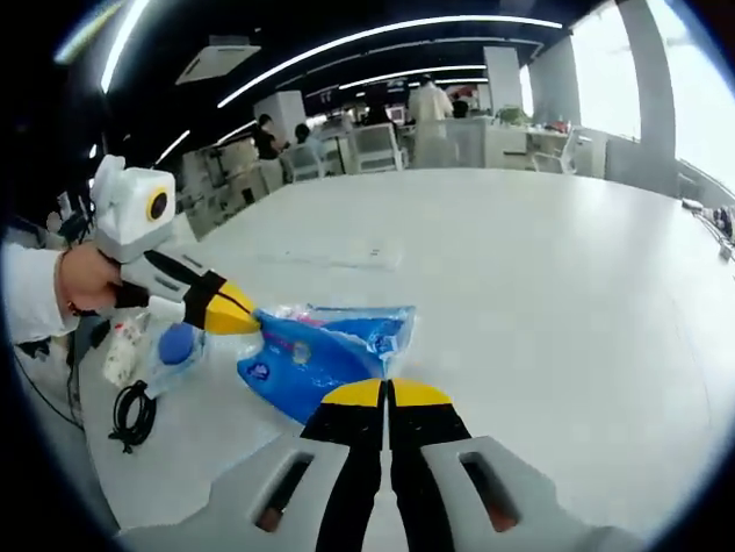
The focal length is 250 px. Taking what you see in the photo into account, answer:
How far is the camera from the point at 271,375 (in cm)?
16.7

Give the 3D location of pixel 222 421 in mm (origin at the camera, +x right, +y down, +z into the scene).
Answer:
(-150, 149, 186)

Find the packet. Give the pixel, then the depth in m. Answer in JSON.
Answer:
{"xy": [321, 357], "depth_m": 0.167}

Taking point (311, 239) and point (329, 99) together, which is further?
point (329, 99)

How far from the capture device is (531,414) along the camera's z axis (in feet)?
0.46

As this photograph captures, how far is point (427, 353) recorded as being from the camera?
21.9 centimetres

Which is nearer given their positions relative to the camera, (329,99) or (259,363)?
(259,363)

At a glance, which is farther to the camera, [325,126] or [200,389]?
[325,126]

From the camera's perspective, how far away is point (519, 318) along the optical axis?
0.22m

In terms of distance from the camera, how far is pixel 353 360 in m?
0.16

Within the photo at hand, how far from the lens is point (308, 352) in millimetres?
171

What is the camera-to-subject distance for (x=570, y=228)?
32.8 cm

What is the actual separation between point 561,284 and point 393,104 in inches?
129.78

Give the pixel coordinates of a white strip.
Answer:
[121,345]

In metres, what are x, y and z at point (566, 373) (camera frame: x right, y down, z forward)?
(0.176, 0.090, 0.153)

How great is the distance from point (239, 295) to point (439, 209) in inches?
16.42

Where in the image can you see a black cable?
[132, 415]

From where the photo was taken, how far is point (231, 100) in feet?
12.53

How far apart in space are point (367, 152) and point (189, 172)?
4085 millimetres

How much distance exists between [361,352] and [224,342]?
233mm
